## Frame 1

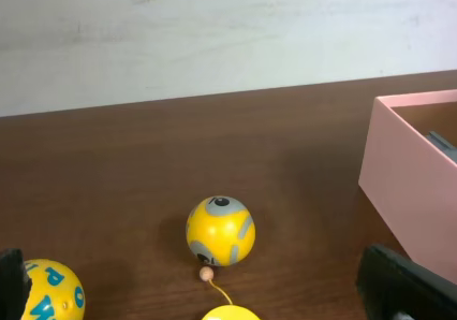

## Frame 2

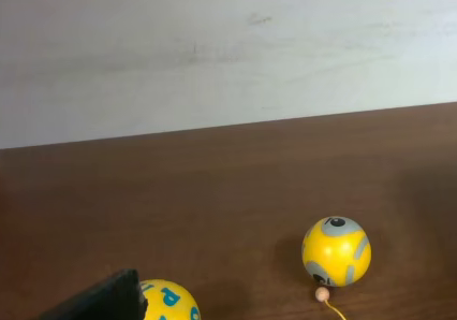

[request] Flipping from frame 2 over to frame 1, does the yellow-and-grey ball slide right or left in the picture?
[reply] left
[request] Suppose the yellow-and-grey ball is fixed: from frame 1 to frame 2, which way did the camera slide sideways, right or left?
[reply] left
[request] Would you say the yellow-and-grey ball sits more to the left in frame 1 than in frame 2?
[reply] yes
